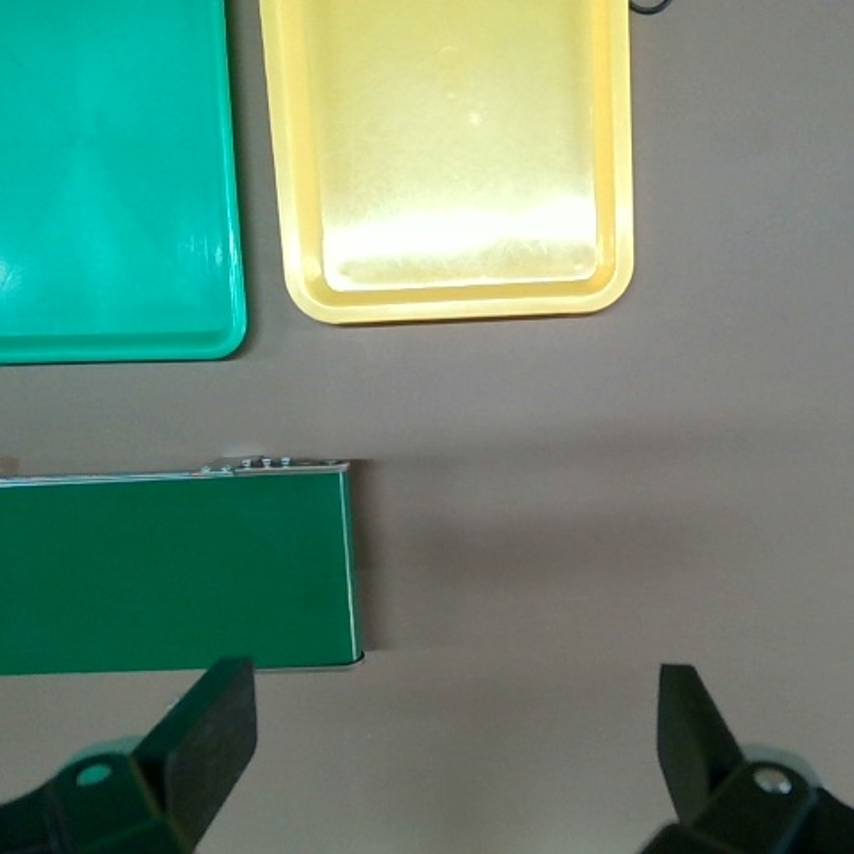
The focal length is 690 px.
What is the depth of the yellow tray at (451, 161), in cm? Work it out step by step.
Actual size ≈ 26.5 cm
Opposite edges: (275, 163), (632, 154)
Size in pixels = √((632 - 275)² + (163 - 154)²) = 357 px
Depth = focal length × actual size / size in pixels = 690 × 26.5 / 357 = 51.2 cm
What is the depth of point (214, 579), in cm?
51.2
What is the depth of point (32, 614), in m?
0.51
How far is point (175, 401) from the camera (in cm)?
56.0
